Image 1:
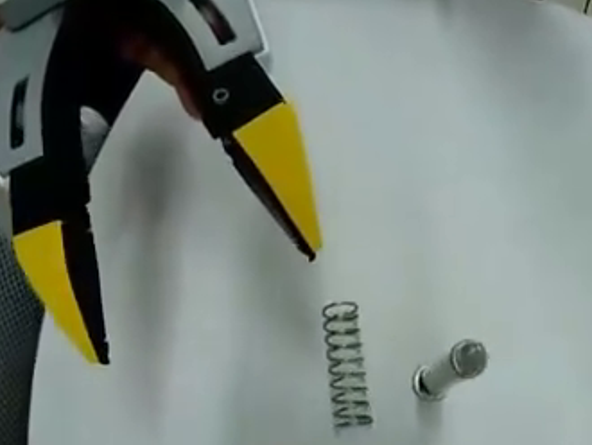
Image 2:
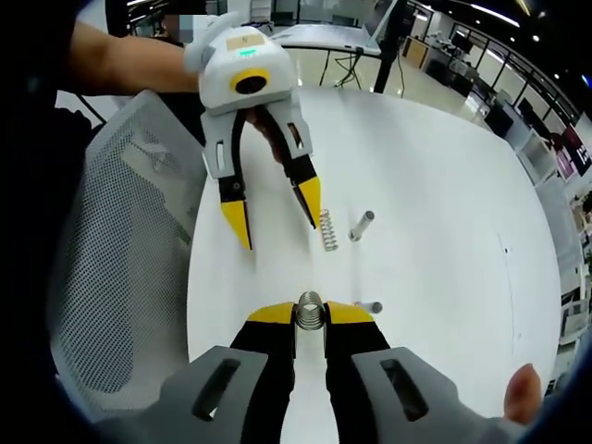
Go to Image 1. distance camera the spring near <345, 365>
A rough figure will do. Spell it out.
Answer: Six inches
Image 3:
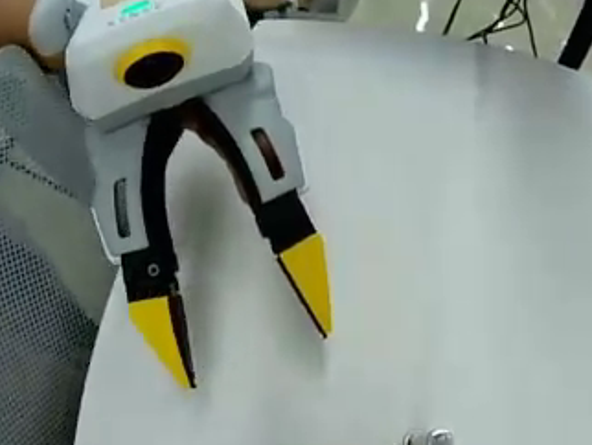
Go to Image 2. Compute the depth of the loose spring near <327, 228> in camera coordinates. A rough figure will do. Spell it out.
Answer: Ten inches
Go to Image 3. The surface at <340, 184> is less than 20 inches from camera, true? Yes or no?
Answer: Yes
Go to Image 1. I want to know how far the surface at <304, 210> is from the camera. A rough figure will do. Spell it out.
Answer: Five inches
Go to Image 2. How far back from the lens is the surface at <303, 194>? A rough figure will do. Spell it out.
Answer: Seven inches
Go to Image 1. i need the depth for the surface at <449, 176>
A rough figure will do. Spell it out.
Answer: Eight inches
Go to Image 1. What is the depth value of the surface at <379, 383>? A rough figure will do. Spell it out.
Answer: Six inches
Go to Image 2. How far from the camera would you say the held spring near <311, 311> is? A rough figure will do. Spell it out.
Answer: Four inches
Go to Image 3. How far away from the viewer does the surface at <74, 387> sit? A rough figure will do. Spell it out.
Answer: Ten inches
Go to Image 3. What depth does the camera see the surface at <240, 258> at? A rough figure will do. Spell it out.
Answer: Ten inches
